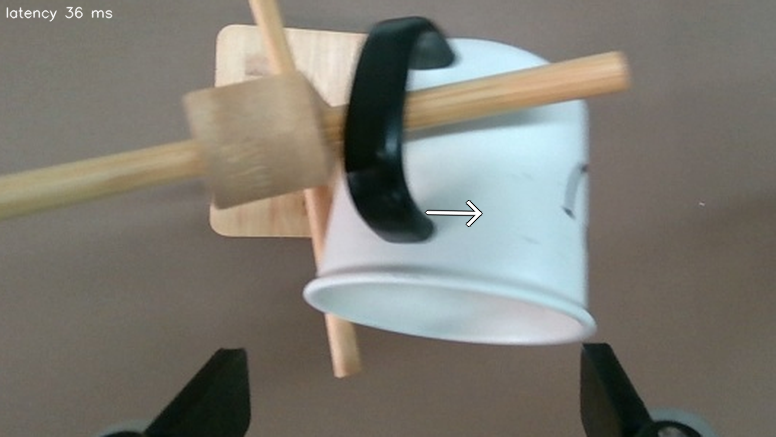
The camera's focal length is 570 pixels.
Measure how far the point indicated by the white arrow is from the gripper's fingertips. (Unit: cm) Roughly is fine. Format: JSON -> {"value_cm": 5}
